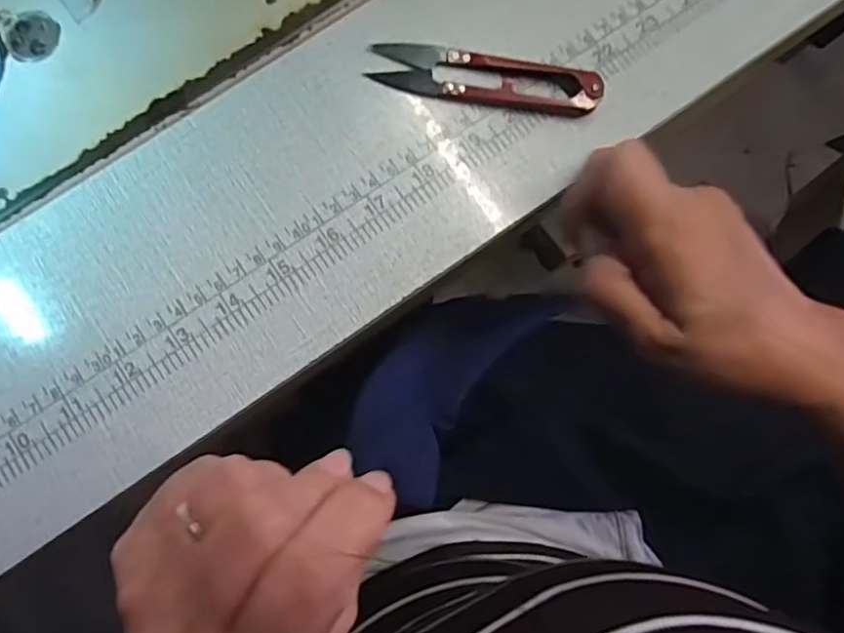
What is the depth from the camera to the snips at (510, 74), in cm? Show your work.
Opposite edges: (372, 52), (605, 89)
True span across the line of sight: about 10.4 cm
Span in the image = sqrt((605 - 372)^2 + (89 - 52)^2) = 236 px
Focal length: about 610 px
Depth = focal length * true span / span in the image = 610 * 10.4 / 236 = 26.9 cm
